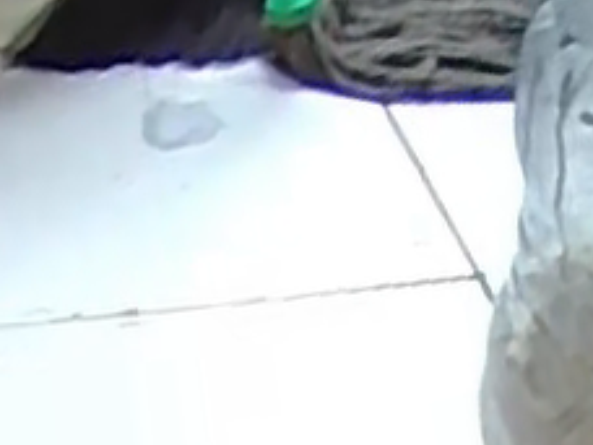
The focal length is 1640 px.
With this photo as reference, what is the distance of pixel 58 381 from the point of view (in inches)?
41.14

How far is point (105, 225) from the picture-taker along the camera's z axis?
132.3 cm

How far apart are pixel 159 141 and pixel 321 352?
26.6 cm

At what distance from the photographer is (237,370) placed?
3.526 feet

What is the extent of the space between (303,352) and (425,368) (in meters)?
0.085

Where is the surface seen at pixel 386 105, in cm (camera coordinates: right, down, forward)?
(6.7, -8.7, 122.6)

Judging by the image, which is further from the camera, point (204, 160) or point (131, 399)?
point (204, 160)

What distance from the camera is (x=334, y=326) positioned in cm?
105.8

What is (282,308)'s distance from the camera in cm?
105.4

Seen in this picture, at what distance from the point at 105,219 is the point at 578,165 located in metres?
0.674

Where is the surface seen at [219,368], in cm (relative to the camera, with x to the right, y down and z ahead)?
(-5.0, 9.5, 107.0)

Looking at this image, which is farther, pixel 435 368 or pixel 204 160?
pixel 204 160

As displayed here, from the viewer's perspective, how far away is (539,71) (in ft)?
2.360

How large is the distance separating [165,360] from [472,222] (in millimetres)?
348

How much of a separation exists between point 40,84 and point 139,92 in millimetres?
75

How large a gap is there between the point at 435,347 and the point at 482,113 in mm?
206

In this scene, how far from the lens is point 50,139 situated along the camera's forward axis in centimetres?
126.5

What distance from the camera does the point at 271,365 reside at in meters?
1.073

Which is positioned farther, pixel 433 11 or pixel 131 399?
pixel 433 11

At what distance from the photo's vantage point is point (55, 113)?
4.129ft

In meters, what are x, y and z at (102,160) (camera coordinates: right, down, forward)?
(-0.148, -0.048, 1.279)
